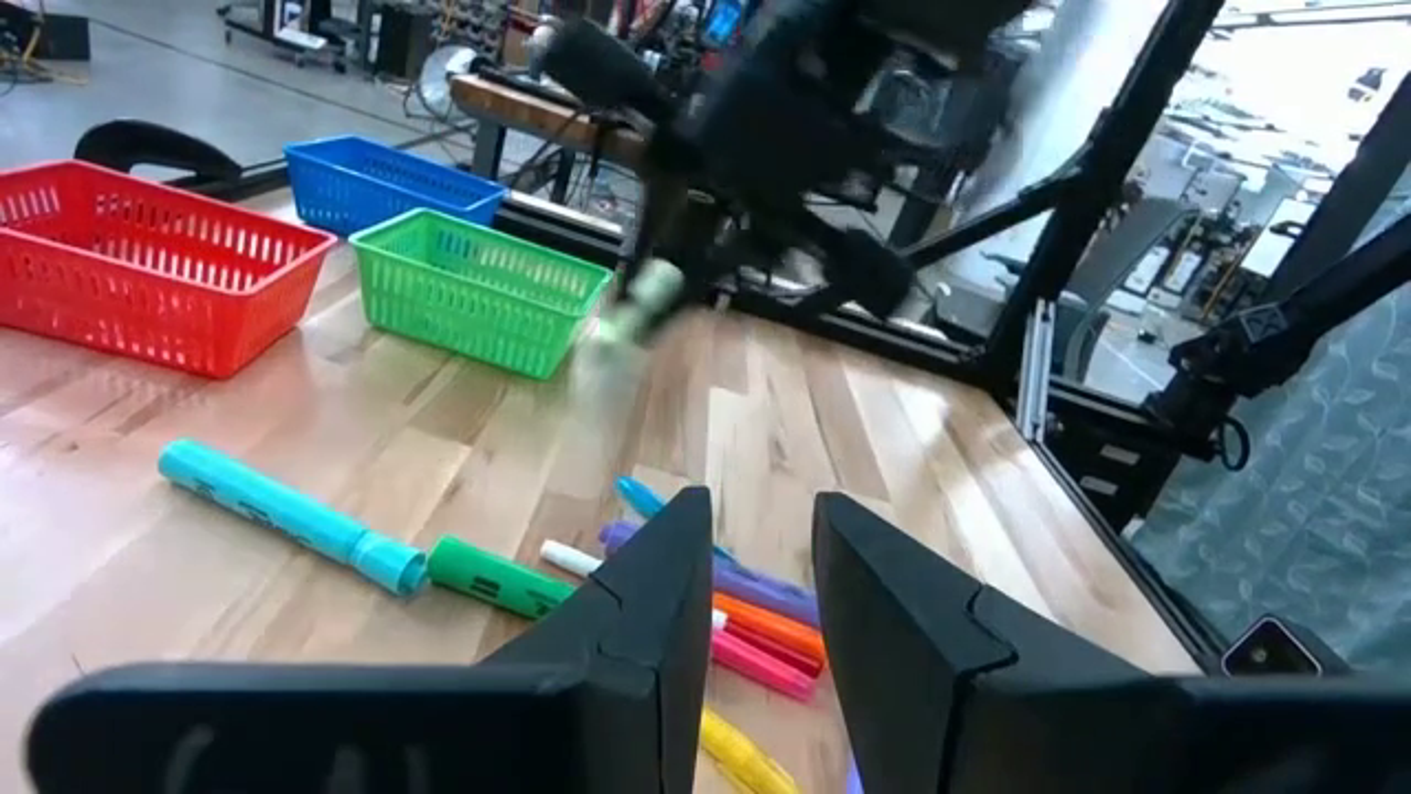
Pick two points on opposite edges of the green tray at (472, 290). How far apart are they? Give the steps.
Real size ≈ 14.5 cm
Opposite edges: (357, 253), (580, 326)
Apparent size = √((580 - 357)² + (326 - 253)²) = 235 px
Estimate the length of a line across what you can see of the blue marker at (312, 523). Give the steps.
Real size ≈ 12.6 cm
Opposite edges: (163, 449), (424, 579)
Apparent size = √((424 - 163)² + (579 - 449)²) = 292 px
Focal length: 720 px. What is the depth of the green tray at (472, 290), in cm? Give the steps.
Depth = focal length · real size / apparent size = 720 · 14.5 / 235 = 44.4 cm
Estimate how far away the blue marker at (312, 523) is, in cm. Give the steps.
Depth = focal length · real size / apparent size = 720 · 12.6 / 292 = 31.1 cm
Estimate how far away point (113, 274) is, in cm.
34.8
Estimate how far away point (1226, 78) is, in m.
3.146
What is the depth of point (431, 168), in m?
0.650
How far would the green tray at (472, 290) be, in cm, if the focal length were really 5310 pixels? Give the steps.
Depth = focal length · real size / apparent size = 5310 · 14.5 / 235 = 327.6 cm
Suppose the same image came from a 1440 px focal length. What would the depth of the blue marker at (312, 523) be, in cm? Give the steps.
Depth = focal length · real size / apparent size = 1440 · 12.6 / 292 = 62.1 cm
